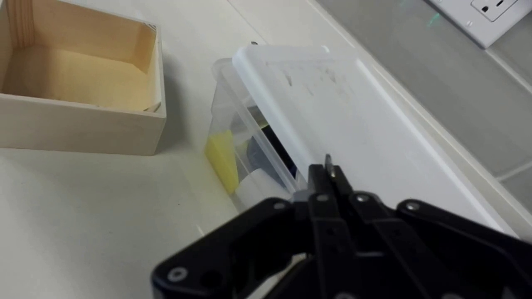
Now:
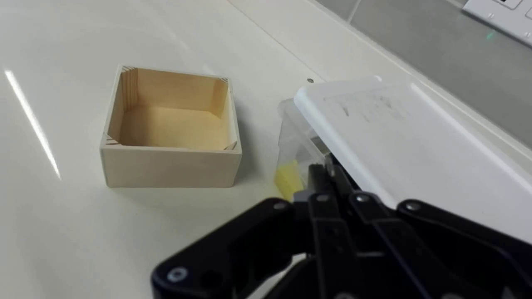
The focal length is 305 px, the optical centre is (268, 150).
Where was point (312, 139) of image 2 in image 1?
[250, 109]
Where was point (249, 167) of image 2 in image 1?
[178, 134]
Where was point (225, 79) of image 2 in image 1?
[153, 26]
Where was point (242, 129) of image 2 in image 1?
[169, 88]
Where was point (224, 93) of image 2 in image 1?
[151, 43]
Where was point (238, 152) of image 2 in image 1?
[162, 115]
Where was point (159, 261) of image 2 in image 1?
[53, 242]
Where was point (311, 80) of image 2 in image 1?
[255, 43]
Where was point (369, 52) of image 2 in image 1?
[318, 20]
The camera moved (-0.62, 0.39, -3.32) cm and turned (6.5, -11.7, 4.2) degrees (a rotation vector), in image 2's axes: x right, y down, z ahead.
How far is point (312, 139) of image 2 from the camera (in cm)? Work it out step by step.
In image 1: (250, 109)
Lens distortion: small
With the camera's turn undone = (250, 109) rotated by (-6.5, 11.7, -4.2) degrees = (311, 143)
Parallax in y = 143 - 139 = 4 px, too small to triangulate
Depth ≈ 29.4 cm
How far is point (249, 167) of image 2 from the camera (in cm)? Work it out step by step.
In image 1: (178, 134)
Lens distortion: small
With the camera's turn undone = (178, 134) rotated by (-6.5, 11.7, -4.2) degrees = (243, 173)
Parallax in x = 243 - 249 = -6 px, too small to triangulate
Depth ≈ 38.2 cm
